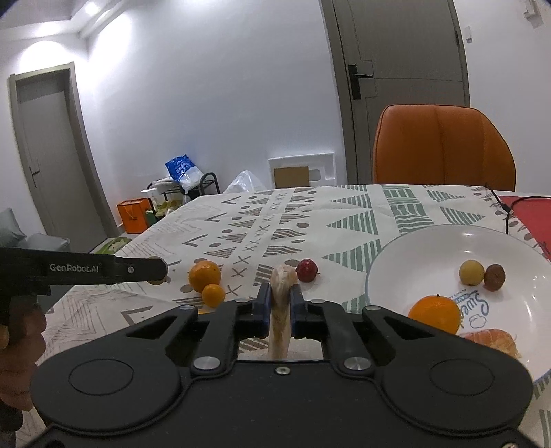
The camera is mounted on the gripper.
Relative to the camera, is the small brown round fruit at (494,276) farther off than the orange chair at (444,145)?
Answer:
Nope.
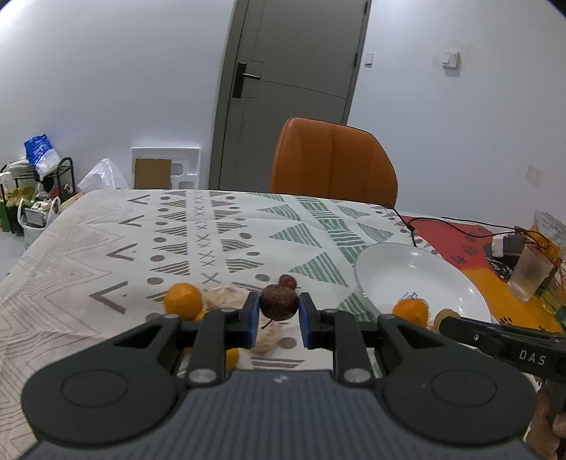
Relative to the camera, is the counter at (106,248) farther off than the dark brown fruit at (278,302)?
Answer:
Yep.
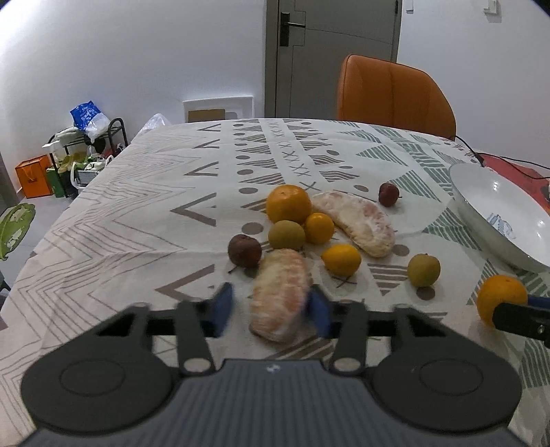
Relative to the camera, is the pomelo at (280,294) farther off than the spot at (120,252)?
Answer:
Nope.
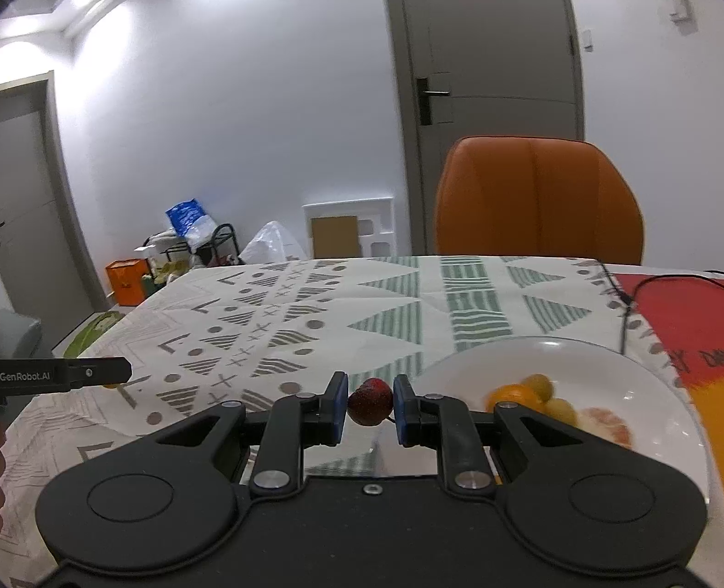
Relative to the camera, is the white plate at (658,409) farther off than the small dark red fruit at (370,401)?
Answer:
Yep.
